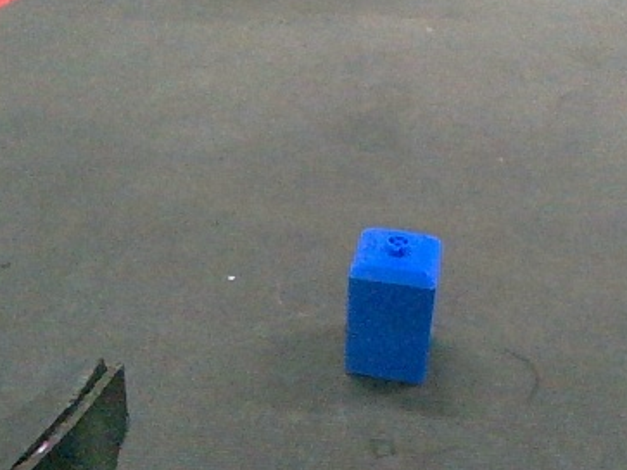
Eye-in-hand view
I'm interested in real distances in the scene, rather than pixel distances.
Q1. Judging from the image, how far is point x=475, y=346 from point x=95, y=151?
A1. Around 38.5 cm.

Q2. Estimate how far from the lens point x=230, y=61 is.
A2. Around 83.2 cm.

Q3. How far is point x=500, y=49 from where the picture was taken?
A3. Around 90.8 cm.

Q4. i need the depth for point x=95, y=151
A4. Around 62.5 cm.

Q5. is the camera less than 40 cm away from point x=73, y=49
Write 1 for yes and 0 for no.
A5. 0

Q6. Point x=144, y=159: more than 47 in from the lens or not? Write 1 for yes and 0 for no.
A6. 0

